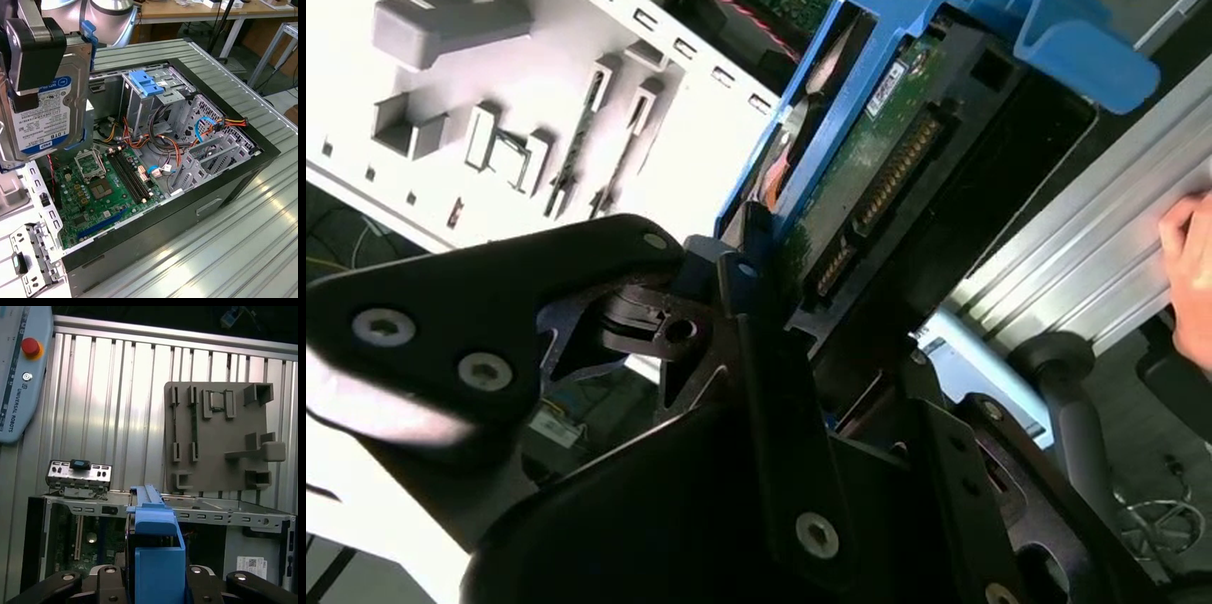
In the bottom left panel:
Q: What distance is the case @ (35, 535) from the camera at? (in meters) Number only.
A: 0.298
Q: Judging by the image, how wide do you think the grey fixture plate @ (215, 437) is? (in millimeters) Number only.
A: 205
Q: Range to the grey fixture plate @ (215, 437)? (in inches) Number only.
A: 19.2
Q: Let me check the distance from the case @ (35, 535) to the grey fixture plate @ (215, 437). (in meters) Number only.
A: 0.366
